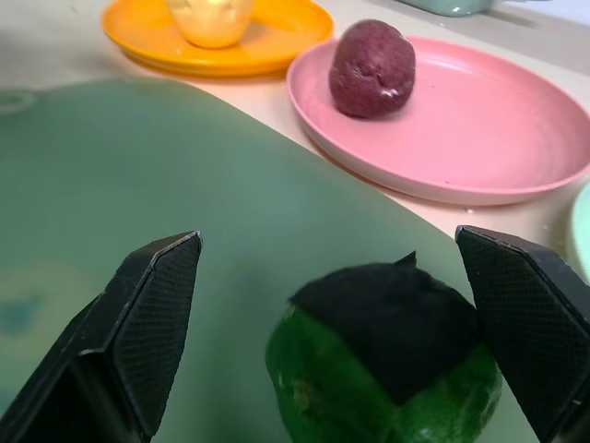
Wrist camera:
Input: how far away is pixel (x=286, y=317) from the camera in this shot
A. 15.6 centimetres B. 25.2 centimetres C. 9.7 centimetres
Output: C.
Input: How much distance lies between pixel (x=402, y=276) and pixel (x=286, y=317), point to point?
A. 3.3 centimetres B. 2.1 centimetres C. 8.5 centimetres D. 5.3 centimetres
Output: A.
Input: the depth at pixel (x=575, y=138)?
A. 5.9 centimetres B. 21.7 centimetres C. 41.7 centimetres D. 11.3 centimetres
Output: B.
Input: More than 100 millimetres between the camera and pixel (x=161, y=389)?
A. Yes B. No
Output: B.
